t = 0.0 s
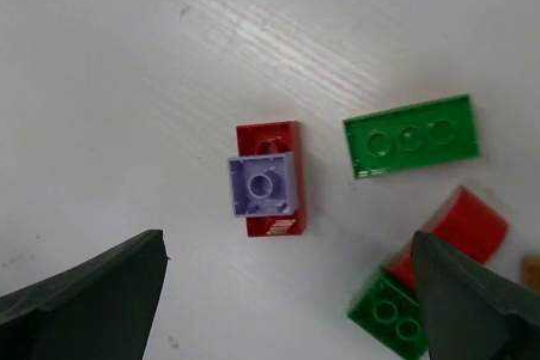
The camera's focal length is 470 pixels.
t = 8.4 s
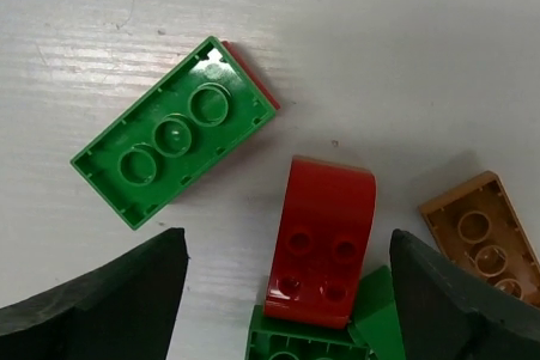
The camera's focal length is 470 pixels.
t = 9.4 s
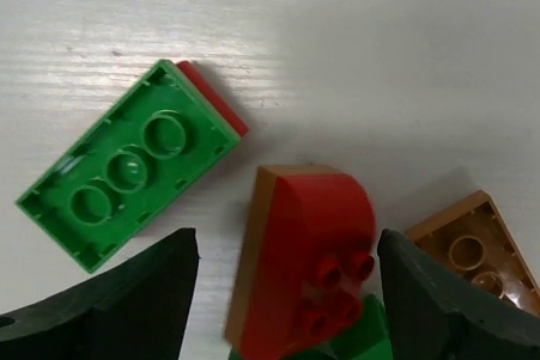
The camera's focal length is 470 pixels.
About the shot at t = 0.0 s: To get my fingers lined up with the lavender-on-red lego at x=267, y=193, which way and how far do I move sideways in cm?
Left 1.4 centimetres.
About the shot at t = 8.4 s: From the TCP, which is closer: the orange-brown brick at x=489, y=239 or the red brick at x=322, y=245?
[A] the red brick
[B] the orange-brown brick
A
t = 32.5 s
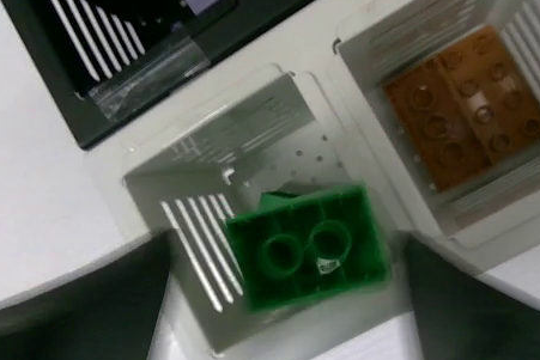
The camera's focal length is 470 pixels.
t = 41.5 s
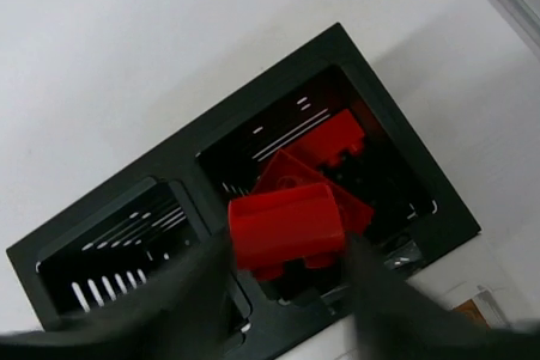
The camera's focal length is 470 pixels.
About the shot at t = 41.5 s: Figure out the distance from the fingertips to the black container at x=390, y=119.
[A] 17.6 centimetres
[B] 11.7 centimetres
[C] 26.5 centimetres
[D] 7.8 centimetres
D
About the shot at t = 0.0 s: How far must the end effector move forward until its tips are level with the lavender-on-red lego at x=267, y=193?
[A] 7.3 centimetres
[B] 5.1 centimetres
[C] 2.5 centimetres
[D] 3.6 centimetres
A
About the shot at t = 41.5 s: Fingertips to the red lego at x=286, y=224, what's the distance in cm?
1.5 centimetres.
